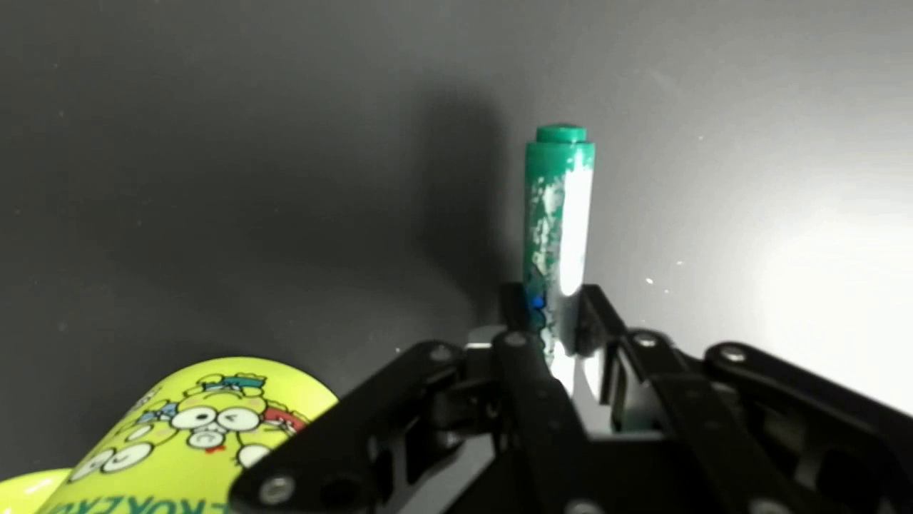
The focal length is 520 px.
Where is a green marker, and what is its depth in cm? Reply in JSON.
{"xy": [559, 152], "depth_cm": 14.2}
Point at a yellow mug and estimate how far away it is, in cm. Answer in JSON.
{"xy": [223, 411], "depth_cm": 14.5}
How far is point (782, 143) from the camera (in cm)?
18.5
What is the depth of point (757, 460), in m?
0.081
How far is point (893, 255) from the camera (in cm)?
20.3
